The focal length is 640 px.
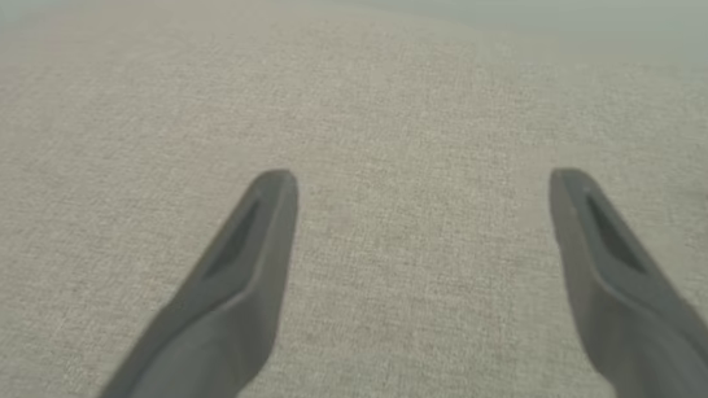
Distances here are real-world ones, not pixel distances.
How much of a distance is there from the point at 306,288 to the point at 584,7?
577 mm

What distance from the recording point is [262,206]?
0.094 metres

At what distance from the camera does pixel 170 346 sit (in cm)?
7.4

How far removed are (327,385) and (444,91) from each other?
19.2 cm

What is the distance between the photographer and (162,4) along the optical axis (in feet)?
1.447

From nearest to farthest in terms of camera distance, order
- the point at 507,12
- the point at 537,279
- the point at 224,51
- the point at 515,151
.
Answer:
the point at 537,279
the point at 515,151
the point at 224,51
the point at 507,12

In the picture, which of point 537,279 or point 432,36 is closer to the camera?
point 537,279

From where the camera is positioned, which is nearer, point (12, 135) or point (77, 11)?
point (12, 135)

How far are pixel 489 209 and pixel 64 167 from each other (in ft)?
0.602

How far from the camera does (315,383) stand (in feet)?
0.678

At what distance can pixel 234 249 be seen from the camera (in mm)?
88

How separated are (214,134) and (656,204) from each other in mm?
207

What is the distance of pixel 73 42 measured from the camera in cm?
39.1

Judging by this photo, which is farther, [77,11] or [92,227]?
[77,11]

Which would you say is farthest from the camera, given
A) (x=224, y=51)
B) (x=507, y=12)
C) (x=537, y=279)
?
(x=507, y=12)

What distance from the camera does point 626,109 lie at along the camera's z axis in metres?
0.339

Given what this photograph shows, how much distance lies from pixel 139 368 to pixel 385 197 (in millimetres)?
204

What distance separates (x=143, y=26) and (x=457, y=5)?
15.91 inches

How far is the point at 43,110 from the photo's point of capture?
326mm

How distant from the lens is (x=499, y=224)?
259 millimetres

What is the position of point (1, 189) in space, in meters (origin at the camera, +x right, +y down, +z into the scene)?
(-0.142, -0.005, 0.277)

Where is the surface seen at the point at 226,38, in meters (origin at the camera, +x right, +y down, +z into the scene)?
(-0.078, -0.100, 0.399)

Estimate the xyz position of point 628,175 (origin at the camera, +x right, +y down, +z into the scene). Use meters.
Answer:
(0.130, -0.011, 0.287)
